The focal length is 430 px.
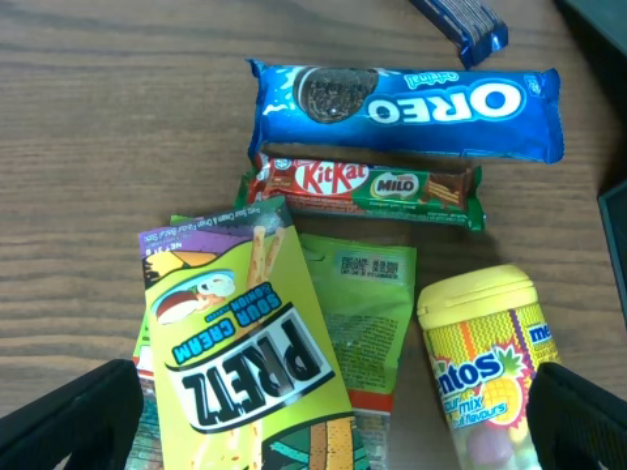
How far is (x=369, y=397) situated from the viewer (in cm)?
21.0

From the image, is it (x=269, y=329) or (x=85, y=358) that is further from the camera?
(x=85, y=358)

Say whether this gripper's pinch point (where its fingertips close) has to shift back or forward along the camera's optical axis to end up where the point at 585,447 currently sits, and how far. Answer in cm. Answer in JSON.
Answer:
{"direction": "back", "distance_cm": 2.2}

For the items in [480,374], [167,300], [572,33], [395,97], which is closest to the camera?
[480,374]

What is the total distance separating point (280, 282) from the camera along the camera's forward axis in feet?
0.68

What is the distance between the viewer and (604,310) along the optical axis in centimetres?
23.4

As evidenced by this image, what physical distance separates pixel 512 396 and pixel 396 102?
15.7cm

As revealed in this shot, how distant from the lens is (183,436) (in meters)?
0.18

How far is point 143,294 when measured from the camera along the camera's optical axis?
242 millimetres

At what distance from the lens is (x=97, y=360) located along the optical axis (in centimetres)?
23.2

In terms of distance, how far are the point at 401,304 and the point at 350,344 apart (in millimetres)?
37

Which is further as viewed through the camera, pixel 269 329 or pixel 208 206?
pixel 208 206

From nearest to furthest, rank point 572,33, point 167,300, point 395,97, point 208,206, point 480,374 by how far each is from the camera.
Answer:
1. point 480,374
2. point 167,300
3. point 395,97
4. point 208,206
5. point 572,33

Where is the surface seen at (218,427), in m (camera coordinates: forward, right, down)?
(0.177, -0.039, 0.080)

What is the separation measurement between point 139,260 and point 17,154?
0.348 ft

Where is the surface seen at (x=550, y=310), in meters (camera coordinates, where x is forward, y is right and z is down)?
(0.235, 0.135, 0.043)

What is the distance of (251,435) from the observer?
0.17 meters

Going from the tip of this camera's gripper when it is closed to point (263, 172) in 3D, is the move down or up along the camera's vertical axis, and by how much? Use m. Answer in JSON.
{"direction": "up", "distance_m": 0.069}

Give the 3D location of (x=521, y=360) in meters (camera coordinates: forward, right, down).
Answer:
(0.174, 0.088, 0.053)

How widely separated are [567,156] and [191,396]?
25.6cm

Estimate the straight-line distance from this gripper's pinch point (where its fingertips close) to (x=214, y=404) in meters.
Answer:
0.10

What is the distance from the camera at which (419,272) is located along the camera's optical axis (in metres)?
0.24

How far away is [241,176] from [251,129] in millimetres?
32

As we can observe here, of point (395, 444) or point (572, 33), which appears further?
point (572, 33)

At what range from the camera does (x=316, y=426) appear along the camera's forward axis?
175 mm

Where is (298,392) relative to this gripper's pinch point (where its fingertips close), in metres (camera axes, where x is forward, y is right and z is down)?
(0.086, -0.010, 0.033)

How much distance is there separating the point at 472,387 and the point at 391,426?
6.0 cm
